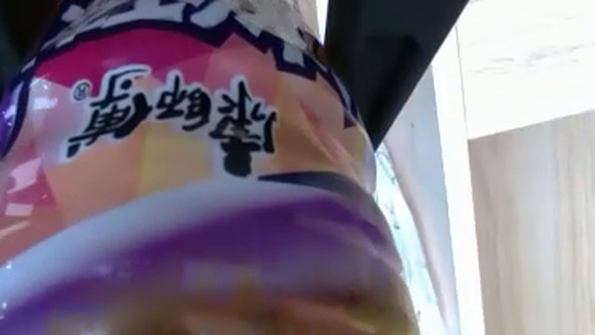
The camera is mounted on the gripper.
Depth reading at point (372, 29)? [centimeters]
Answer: 8.3cm
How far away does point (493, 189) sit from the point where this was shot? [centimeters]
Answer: 96.3cm
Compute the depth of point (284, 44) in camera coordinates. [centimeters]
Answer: 7.9cm
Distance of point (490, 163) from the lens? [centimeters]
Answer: 94.5cm
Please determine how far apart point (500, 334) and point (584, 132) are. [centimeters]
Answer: 41.0cm
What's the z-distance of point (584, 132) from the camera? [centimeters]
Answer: 96.0cm
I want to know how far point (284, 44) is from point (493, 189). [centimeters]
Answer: 94.9cm
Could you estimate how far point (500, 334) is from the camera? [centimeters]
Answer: 107.3cm
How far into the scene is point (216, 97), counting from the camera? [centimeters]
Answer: 6.7cm
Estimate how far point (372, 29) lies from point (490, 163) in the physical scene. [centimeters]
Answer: 91.8cm
